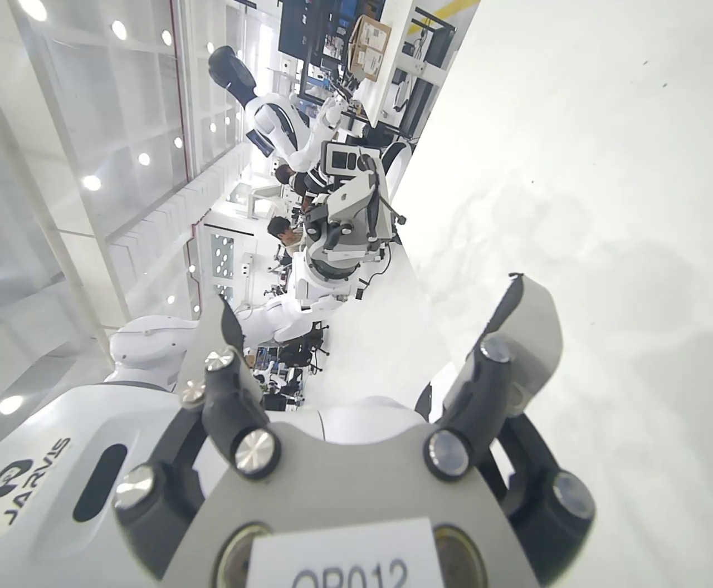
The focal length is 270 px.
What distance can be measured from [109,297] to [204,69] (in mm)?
4211

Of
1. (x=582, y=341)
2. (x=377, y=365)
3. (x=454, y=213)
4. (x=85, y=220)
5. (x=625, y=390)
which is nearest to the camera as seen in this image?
(x=625, y=390)

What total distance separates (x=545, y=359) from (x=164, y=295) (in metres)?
6.136

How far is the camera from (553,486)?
0.064 m

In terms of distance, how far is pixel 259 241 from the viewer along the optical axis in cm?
534.4

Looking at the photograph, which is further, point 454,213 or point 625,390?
point 454,213

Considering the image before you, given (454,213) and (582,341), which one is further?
(454,213)

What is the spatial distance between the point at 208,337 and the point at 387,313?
221.7 centimetres

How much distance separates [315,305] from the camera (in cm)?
39.4

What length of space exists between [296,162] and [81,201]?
11.352 feet

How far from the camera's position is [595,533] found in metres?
0.149

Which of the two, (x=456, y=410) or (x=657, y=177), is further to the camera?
(x=657, y=177)

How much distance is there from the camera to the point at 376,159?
282 millimetres

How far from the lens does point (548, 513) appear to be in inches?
2.38

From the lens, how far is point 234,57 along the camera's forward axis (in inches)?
55.21

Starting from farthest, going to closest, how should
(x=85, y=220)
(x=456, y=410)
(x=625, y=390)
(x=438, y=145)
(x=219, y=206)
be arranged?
(x=219, y=206)
(x=85, y=220)
(x=438, y=145)
(x=625, y=390)
(x=456, y=410)

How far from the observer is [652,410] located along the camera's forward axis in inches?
5.44

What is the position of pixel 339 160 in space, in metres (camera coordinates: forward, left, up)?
(0.274, 0.022, 0.134)

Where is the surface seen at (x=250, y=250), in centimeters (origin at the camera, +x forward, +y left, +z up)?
(537.4, 235.1, 68.3)

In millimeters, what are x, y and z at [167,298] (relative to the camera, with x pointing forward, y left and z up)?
(4889, 3810, -308)

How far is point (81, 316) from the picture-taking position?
3.615 meters

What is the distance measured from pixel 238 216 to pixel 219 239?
2.080 ft

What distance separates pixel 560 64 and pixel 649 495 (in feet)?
1.108
